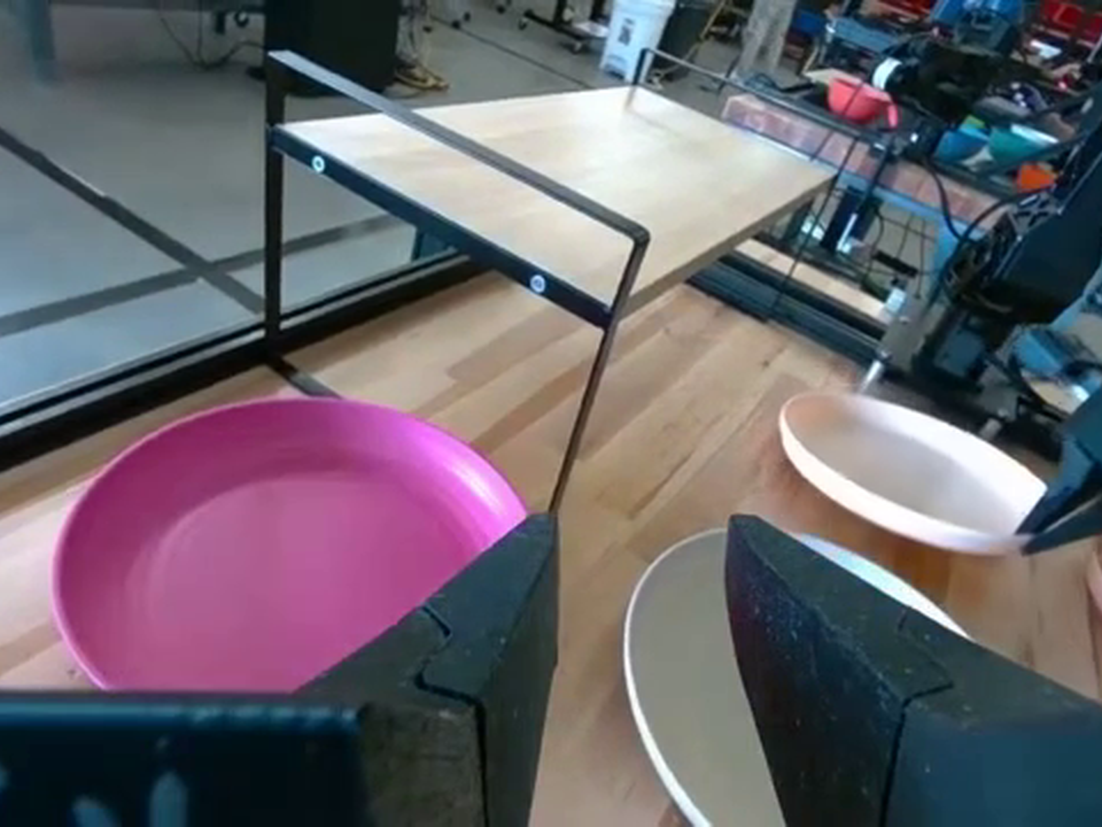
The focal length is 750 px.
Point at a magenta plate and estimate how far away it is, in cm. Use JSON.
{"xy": [288, 518], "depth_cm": 35.5}
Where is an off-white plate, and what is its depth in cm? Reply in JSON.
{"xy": [685, 690], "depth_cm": 34.1}
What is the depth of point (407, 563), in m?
0.354
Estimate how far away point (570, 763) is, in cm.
29.9
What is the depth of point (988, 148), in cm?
161.2
